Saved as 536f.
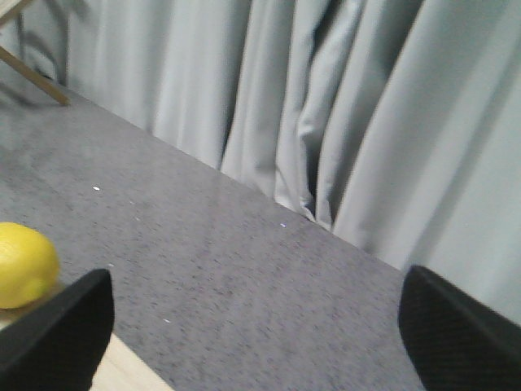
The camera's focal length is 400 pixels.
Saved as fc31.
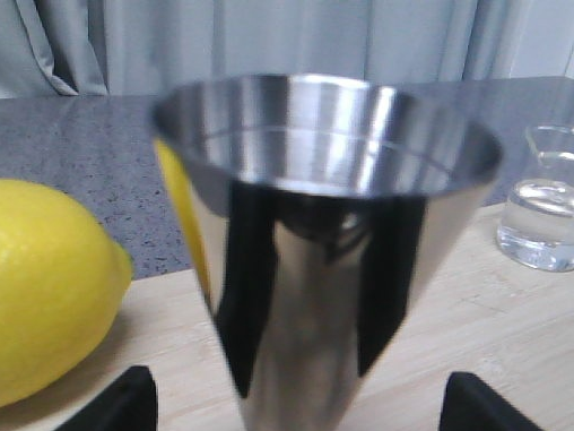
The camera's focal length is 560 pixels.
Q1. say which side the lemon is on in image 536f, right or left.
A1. Left.

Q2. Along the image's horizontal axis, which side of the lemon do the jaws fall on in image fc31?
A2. Right.

